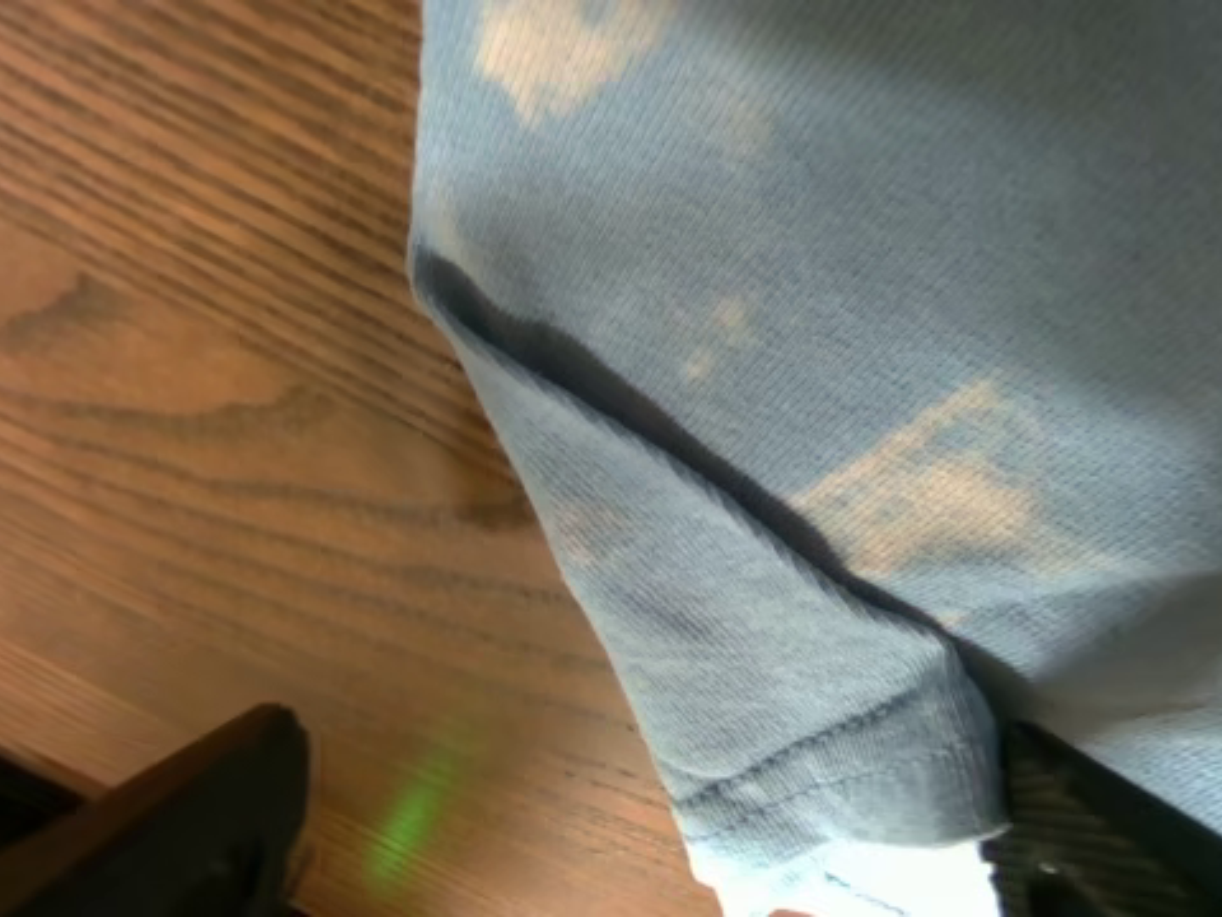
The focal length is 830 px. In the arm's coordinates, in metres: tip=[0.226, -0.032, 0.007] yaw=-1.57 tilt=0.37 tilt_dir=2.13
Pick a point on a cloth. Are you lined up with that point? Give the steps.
Cloth: at (938, 294)
Where the gripper would land: (680, 652)
Offset right in the image ≈ 0.021 m
Offset up in the image ≈ 0.053 m
Image right, in the arm's axes = (cos(yaw), sin(yaw)) = (cos(-1.57), sin(-1.57)) = (0.001, -1.000)
Image up, in the arm's axes = (-sin(yaw), cos(yaw)) = (1.000, 0.001)
Move = offset right × image right + offset up × image up = 0.021 × (0.001, -1.000) + 0.053 × (1.000, 0.001) = (0.053, -0.021) m
Target = tip + move = (0.226, -0.032) + (0.053, -0.021) = (0.279, -0.053) m
Length of the move = √(0.053² + (-0.021)²) = 0.057 m
Lined up (within 0.02 m)? 0.057 ≥ 0.02, so no
